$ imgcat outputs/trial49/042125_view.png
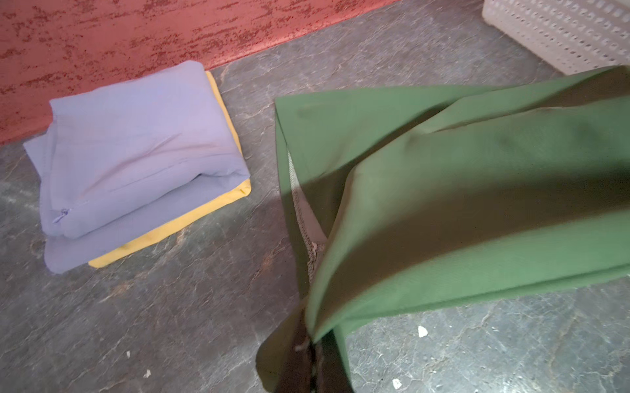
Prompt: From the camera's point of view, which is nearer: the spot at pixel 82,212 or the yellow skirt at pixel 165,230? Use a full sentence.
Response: In the depth comparison of the spot at pixel 82,212 and the yellow skirt at pixel 165,230, the closer one is the spot at pixel 82,212.

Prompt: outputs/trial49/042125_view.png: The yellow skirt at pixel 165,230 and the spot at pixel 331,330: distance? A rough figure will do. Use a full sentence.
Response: The distance of the yellow skirt at pixel 165,230 from the spot at pixel 331,330 is about 254 millimeters.

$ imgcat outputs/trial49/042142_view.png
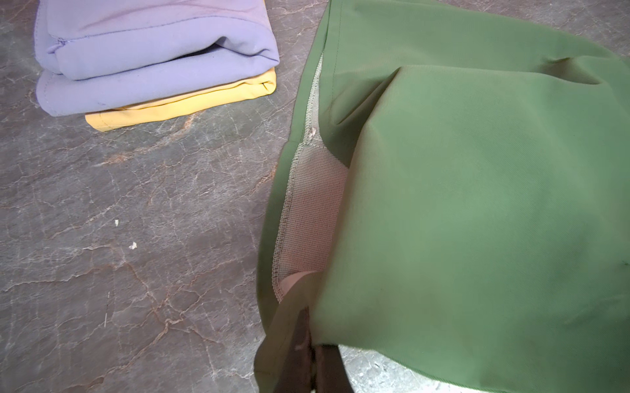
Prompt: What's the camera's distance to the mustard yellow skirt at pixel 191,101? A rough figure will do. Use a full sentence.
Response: From the viewpoint of this photo, the mustard yellow skirt at pixel 191,101 is 230 millimeters away.

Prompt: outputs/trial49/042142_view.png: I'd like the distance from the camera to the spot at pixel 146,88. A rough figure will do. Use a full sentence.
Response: The spot at pixel 146,88 lies at roughly 199 millimeters from the camera.

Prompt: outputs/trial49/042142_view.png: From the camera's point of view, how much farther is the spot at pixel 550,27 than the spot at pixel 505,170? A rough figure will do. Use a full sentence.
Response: Depth-wise, the spot at pixel 550,27 exceeds the spot at pixel 505,170 by 101 millimeters.

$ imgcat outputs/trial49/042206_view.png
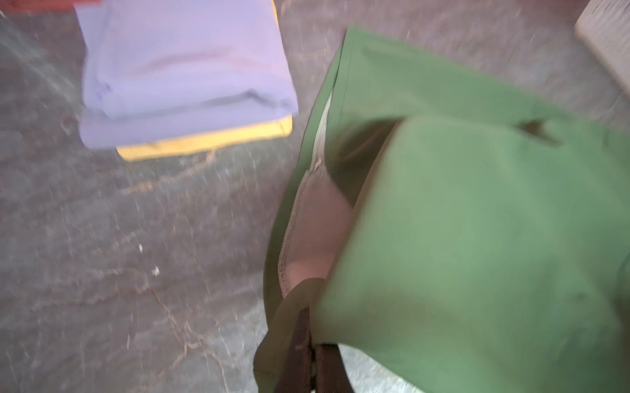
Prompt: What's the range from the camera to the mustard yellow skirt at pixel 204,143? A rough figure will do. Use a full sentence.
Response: The mustard yellow skirt at pixel 204,143 lies at roughly 256 millimeters from the camera.

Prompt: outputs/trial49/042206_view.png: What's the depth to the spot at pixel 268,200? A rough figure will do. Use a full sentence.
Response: The camera is separated from the spot at pixel 268,200 by 248 millimeters.

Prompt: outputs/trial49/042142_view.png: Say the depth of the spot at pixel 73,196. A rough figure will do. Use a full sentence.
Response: Seen from the camera, the spot at pixel 73,196 lies at a depth of 217 millimeters.

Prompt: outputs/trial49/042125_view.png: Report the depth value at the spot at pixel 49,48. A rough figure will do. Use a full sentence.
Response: The scene depth at the spot at pixel 49,48 is 317 millimeters.

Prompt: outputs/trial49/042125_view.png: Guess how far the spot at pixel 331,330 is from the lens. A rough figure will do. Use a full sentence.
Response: Seen from the camera, the spot at pixel 331,330 lies at a depth of 79 millimeters.

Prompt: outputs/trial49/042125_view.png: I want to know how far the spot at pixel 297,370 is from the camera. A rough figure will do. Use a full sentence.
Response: Measured from the camera, the spot at pixel 297,370 is 64 millimeters away.

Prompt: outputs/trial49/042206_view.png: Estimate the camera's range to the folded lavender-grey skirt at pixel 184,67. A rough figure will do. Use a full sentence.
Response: Measured from the camera, the folded lavender-grey skirt at pixel 184,67 is 214 millimeters away.

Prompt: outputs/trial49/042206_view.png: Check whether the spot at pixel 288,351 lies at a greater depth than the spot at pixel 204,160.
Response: No

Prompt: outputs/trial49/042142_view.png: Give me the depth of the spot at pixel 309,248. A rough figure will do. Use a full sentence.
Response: The picture puts the spot at pixel 309,248 at a depth of 202 millimeters.

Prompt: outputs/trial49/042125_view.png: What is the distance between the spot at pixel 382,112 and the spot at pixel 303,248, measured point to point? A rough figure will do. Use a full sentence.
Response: Between the spot at pixel 382,112 and the spot at pixel 303,248, the distance is 199 millimeters.

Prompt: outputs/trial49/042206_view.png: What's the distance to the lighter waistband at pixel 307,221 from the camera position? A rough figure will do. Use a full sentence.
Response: The range from the camera to the lighter waistband at pixel 307,221 is 237 millimeters.

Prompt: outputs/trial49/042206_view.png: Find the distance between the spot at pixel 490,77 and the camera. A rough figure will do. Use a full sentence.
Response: The camera sees the spot at pixel 490,77 at a depth of 317 millimeters.

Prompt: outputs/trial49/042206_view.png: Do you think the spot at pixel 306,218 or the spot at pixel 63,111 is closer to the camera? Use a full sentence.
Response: Depth-wise, of the spot at pixel 306,218 and the spot at pixel 63,111, the nearer is the spot at pixel 306,218.

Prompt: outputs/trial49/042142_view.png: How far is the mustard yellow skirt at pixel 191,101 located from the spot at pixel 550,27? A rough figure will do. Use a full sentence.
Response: Measured in 3D, the distance from the mustard yellow skirt at pixel 191,101 to the spot at pixel 550,27 is 425 millimeters.

